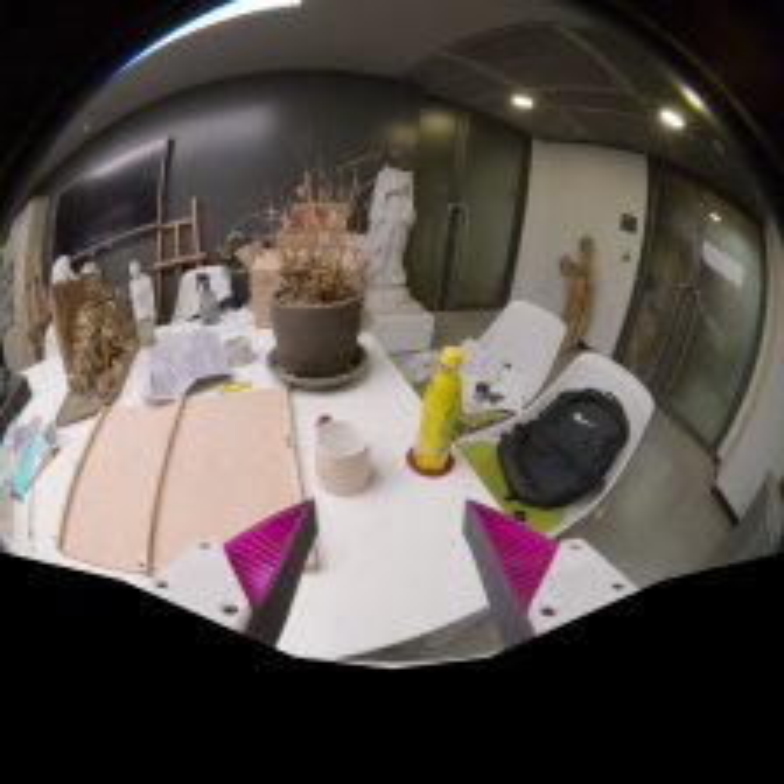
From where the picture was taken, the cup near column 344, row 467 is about 0.445 m away.
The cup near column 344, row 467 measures 0.079 m across.
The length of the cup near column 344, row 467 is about 0.121 m.
